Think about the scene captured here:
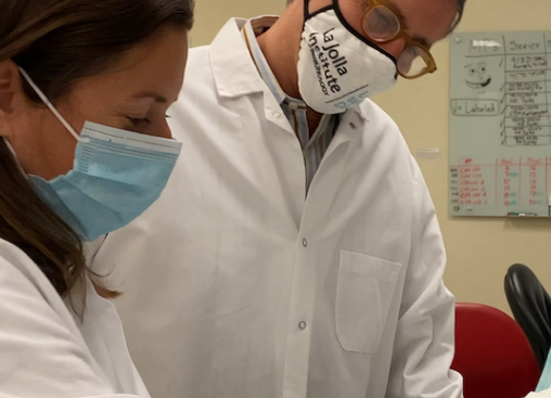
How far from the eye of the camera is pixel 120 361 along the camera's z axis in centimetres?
98

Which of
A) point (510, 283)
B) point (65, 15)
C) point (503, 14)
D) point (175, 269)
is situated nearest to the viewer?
point (65, 15)

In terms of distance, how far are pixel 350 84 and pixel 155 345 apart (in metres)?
0.53

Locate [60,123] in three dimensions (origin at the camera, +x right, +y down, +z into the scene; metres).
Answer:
(-0.20, -0.07, 0.89)

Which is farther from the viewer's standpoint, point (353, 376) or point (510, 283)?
point (510, 283)

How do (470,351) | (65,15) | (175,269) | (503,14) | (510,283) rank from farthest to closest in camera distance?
(503,14) > (510,283) > (470,351) > (175,269) > (65,15)

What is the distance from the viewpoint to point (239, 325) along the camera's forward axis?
1.55 meters

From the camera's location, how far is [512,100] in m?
5.06

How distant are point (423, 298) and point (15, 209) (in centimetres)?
101

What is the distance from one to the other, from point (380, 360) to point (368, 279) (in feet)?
0.53

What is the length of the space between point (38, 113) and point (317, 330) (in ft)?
2.66

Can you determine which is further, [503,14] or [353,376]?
[503,14]

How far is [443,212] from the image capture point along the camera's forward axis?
524 centimetres

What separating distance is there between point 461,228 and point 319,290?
377cm

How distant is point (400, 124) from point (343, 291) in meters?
3.84

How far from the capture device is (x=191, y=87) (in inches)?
65.0

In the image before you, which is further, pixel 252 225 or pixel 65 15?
pixel 252 225

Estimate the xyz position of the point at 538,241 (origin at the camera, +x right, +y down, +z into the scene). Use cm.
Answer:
(145, 23, 506)

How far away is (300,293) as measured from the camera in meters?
1.55

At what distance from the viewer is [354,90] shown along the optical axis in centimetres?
155

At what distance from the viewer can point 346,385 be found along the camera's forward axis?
1.59 m

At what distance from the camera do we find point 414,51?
1.55 metres

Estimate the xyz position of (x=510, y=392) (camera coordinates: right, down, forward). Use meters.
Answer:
(0.69, 0.57, 2.68)
